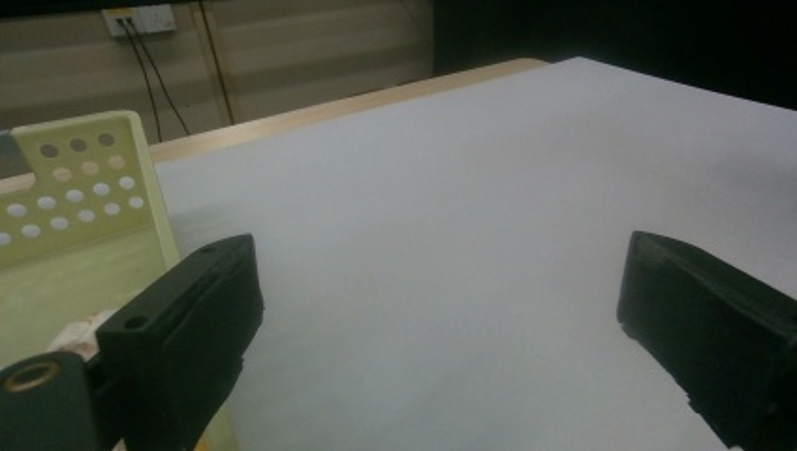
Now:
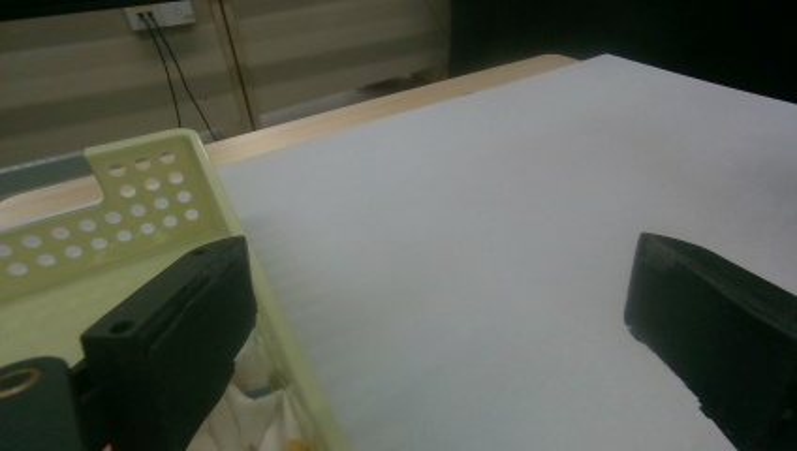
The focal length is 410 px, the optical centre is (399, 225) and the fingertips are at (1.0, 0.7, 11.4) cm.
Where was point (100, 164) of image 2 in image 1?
[30, 144]
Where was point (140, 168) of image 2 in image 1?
[76, 150]
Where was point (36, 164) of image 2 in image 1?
out of view
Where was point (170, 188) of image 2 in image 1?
[110, 173]
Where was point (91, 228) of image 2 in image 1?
[21, 214]
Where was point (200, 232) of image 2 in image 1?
[144, 220]
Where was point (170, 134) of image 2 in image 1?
[108, 115]
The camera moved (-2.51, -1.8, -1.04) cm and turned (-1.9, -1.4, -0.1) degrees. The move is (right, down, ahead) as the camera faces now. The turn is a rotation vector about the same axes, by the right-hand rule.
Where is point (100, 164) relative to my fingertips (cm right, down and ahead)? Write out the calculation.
Same point in image 1: (30, 144)
Lens distortion: small
Without the rotation = (30, 144) rotated by (1.9, 1.4, 0.1) degrees = (45, 131)
Shift in x = 45 − 100 = -55 px
Pixels from centre = 45 − 399 = -354 px
Depth = (focal length × move right − pixels from centre × move ahead) / shift = (410 × (-2.51) − (-354) × (-1.04)) / (-55) = (-1029.1 − 368.16) / (-55) = -1397.26 / (-55) = 25.4 cm
Right of the camera ≈ -18.7 cm
Down from the camera ≈ -3.9 cm
From the fingertips = (right, down, depth) − fingertips = (-18.7, -3.9, 25.4) − (1.0, 0.7, 11.4) = (-19.7, -4.6, 14.0) cm
Between the fingers? no
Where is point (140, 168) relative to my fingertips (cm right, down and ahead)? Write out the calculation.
Same point in image 1: (76, 150)
Lens distortion: small
Without the rotation = (76, 150) rotated by (1.9, 1.4, 0.1) degrees = (90, 137)
Shift in x = 90 − 140 = -50 px
Pixels from centre = 90 − 399 = -309 px
Depth = (focal length × move right − pixels from centre × move ahead) / shift = (410 × (-2.51) − (-309) × (-1.04)) / (-50) = (-1029.1 − 321.36) / (-50) = -1350.46 / (-50) = 27.0 cm
Right of the camera ≈ -17.3 cm
Down from the camera ≈ -3.8 cm
From the fingertips = (right, down, depth) − fingertips = (-17.3, -3.8, 27.0) − (1.0, 0.7, 11.4) = (-18.3, -4.5, 15.6) cm
Between the fingers? no
